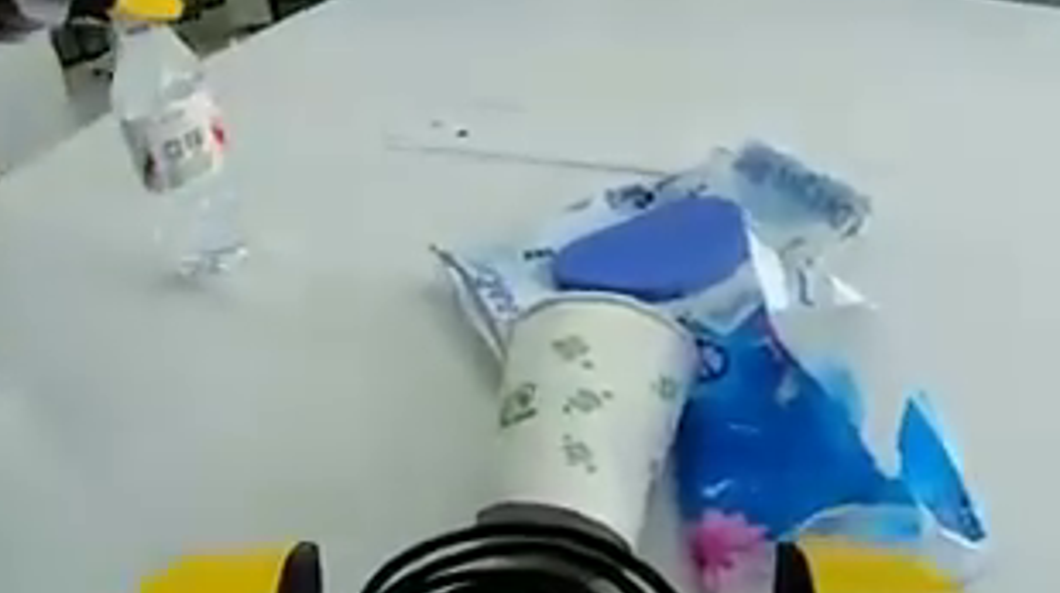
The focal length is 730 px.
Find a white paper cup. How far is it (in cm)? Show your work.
Location: (595, 368)
Edges: (503, 399), (672, 428)
Size in the image = sqrt((672 - 503)^2 + (428 - 399)^2) = 171 px
Actual size ≈ 5.8 cm
Depth = focal length * actual size / size in the image = 730 * 5.8 / 171 = 24.8 cm
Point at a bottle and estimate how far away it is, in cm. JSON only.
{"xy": [162, 101], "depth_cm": 36.0}
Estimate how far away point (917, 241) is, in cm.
37.9
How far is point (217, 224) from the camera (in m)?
0.405
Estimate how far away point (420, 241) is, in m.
0.444
